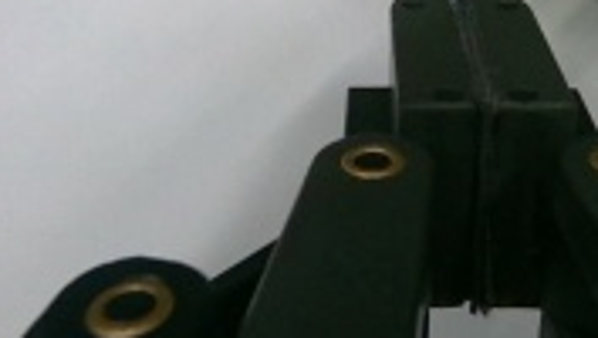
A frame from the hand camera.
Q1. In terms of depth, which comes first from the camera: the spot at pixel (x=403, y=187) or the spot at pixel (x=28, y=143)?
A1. The spot at pixel (x=403, y=187)

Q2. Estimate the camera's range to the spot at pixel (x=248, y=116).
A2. 0.131 m

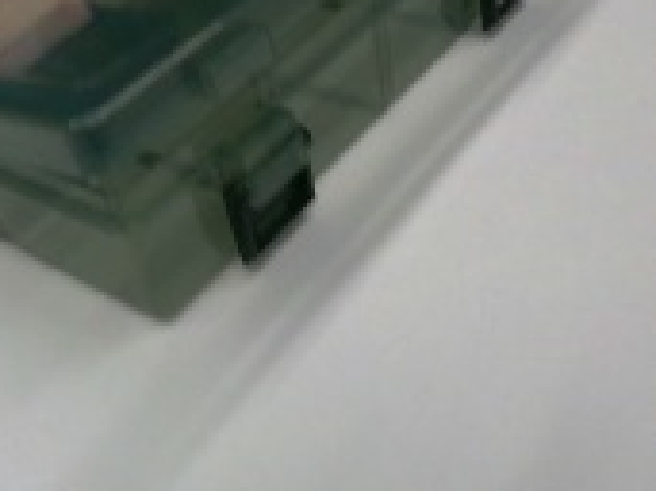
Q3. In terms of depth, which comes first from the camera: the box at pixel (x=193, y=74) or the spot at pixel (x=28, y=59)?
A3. The box at pixel (x=193, y=74)

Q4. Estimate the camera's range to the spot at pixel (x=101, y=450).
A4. 0.172 m

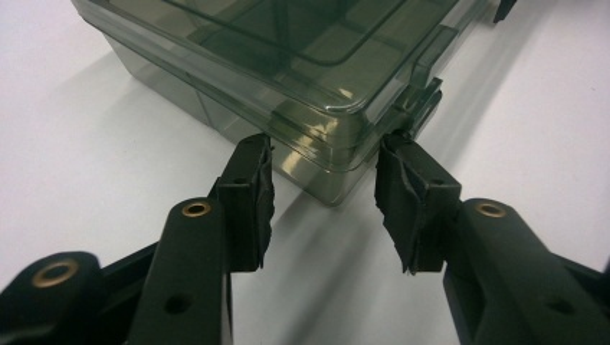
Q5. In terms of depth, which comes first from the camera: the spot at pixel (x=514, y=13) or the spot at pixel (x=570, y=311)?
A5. The spot at pixel (x=570, y=311)

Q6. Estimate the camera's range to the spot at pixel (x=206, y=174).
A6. 0.126 m

